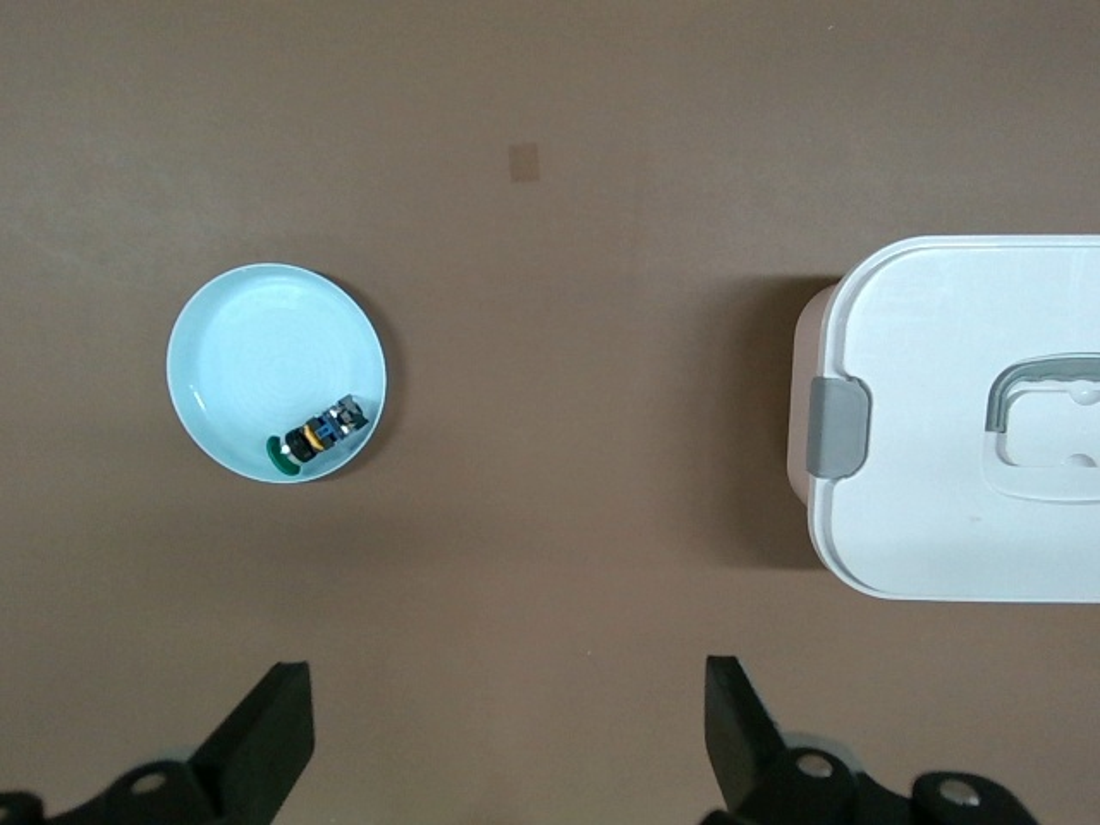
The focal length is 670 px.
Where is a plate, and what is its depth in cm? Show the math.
Location: (268, 344)
Edges: (196, 293), (355, 452)
Apparent size = sqrt((355 - 196)**2 + (452 - 293)**2) = 225 px
Physical size ~ 18.6 cm
Depth = focal length * physical size / apparent size = 670 * 18.6 / 225 = 55.4 cm
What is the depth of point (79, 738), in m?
0.637
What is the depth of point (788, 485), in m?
0.586
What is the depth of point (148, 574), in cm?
60.9
